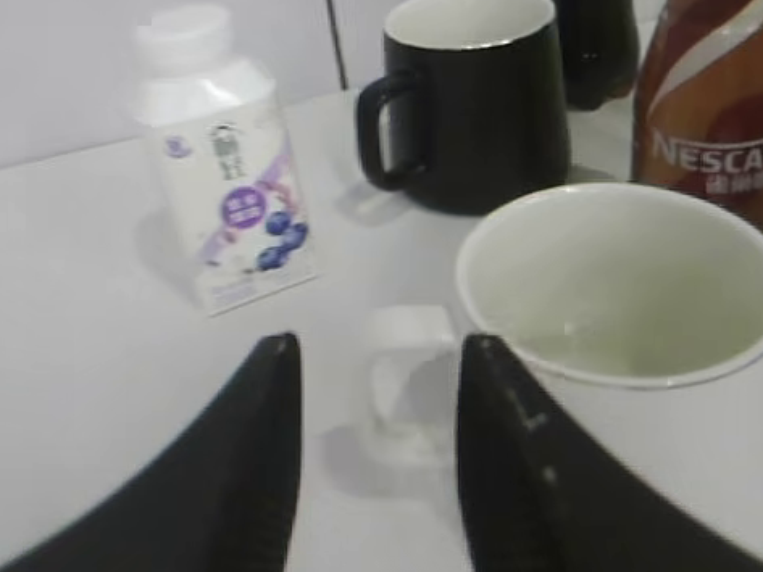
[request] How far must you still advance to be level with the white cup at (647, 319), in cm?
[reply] 11.1 centimeters
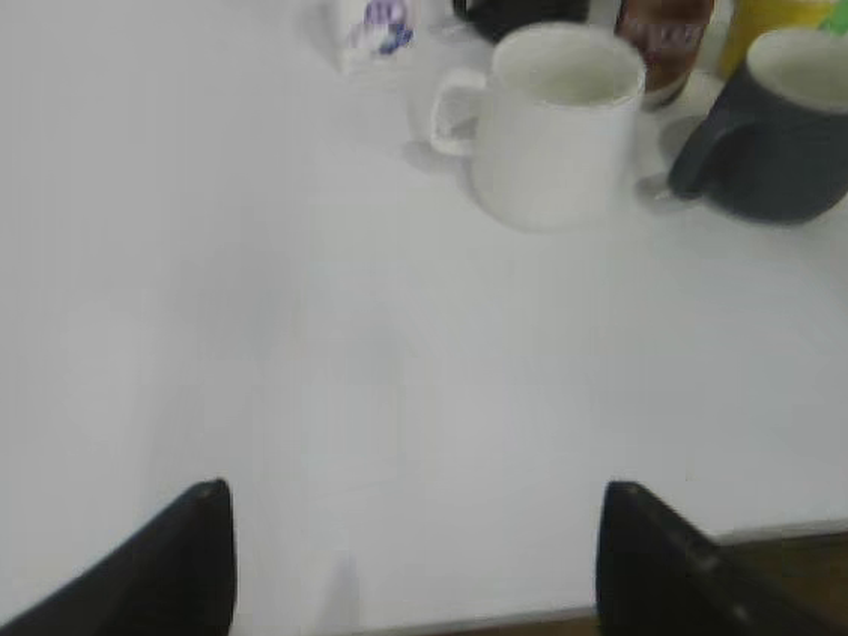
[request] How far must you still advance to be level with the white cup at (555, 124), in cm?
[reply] 29.4 centimeters
